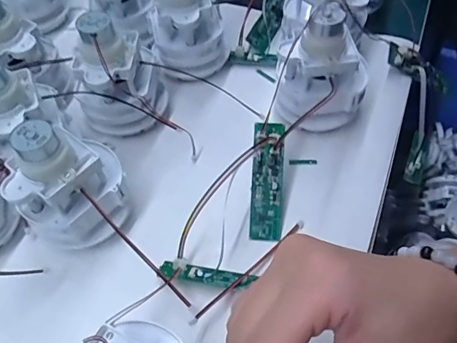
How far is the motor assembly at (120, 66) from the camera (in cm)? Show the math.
Endpoints: (88, 10), (137, 134)
True size ≈ 10.1 cm
Apparent size = √((137 − 88)² + (134 − 10)²) = 133 px
Focal length ≈ 420 px
Distance from the camera = focal length × true size / apparent size = 420 × 10.1 / 133 = 31.9 cm
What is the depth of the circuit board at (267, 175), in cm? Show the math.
Endpoints: (270, 123), (265, 241)
True size ≈ 8.2 cm
Apparent size = √((270 − 265)² + (241 − 123)²) = 118 px
Distance from the camera = focal length × true size / apparent size = 420 × 8.2 / 118 = 29.2 cm
